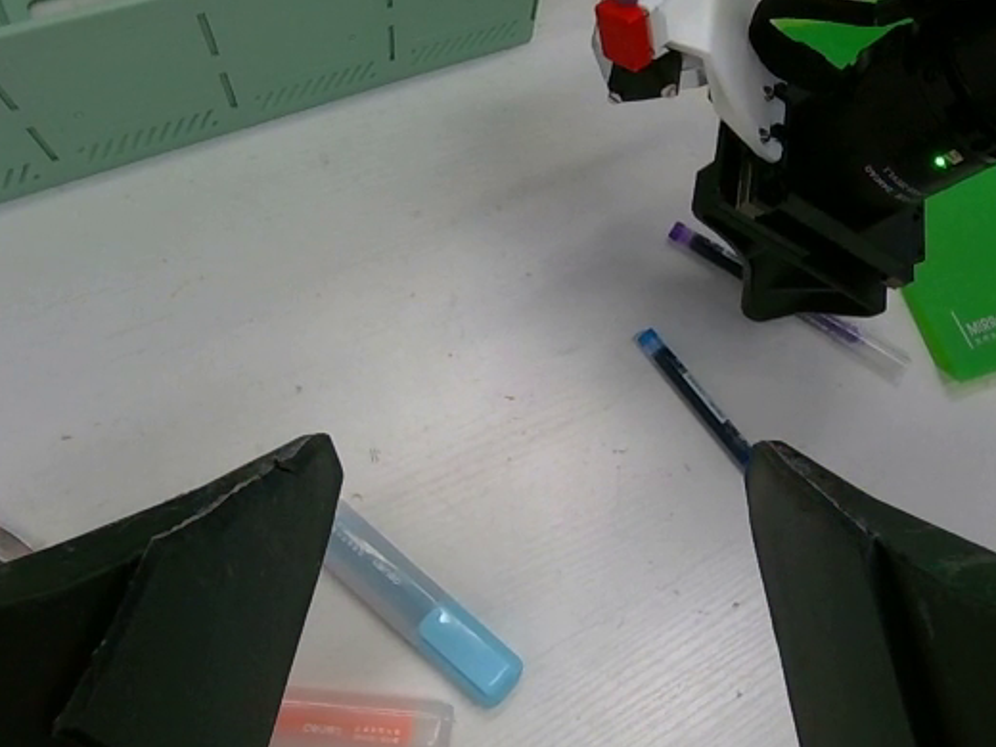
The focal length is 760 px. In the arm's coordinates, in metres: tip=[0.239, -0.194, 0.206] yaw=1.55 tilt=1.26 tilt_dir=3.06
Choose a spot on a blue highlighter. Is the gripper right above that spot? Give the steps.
Blue highlighter: pixel (426, 617)
Spot straight below the gripper: (465, 566)
Offset right in the picture ≈ -0.016 m
Offset up in the picture ≈ -0.022 m
Picture right, in the arm's axes = (cos(yaw), sin(yaw)) = (cos(1.55), sin(1.55)) = (0.021, 1.000)
Picture up, in the arm's axes = (-sin(yaw), cos(yaw)) = (-1.000, 0.021)
Move = offset right × picture right + offset up × picture up = -0.016 × (0.021, 1.000) + (-0.022) × (-1.000, 0.021) = (0.022, -0.016) m
Target = tip + move = (0.239, -0.194) + (0.022, -0.016) = (0.261, -0.210) m
Length of the move = √(0.022² + (-0.016)²) = 0.027 m
Lined up (within 0.02 m)? 0.027 ≥ 0.02, so no
